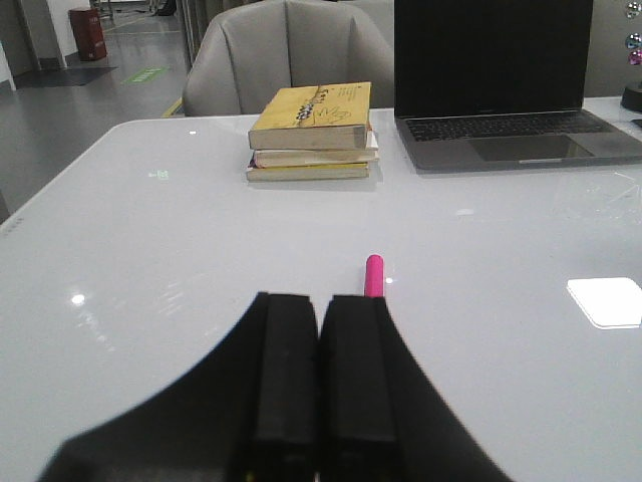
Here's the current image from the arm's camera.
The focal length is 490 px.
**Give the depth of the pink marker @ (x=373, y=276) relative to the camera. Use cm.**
40.0 cm.

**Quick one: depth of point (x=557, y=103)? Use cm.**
79.1 cm.

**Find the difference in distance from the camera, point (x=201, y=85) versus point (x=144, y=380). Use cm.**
69.3 cm.

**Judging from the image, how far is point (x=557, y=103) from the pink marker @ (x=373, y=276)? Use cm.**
56.3 cm.

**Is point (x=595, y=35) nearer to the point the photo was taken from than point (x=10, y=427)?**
No.

